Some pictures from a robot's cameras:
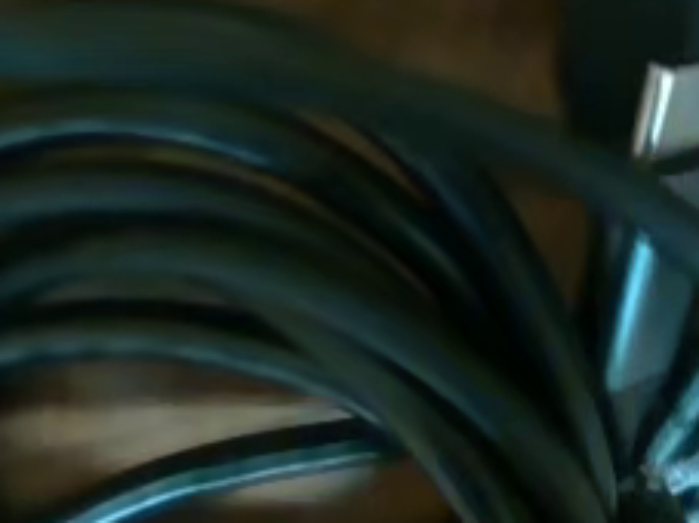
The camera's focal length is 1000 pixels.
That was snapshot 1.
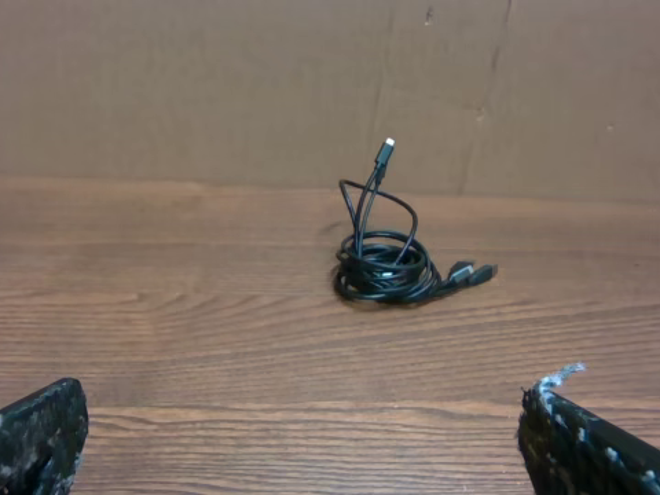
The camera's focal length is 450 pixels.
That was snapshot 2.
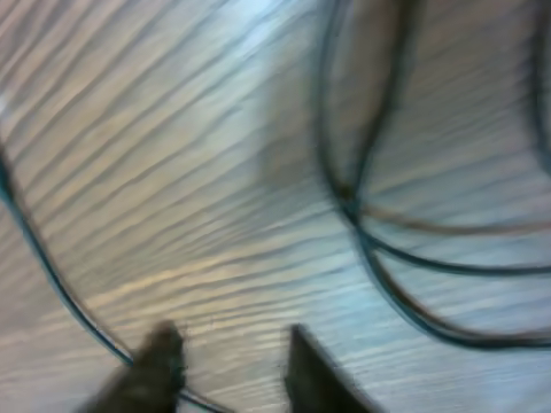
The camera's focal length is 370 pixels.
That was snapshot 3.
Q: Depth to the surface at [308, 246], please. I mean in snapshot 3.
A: 15.9 cm
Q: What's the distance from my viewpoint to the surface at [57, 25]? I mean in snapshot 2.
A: 48.8 cm
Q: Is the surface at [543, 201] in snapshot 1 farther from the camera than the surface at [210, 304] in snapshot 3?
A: No
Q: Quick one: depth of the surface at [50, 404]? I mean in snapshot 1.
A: 11.2 cm
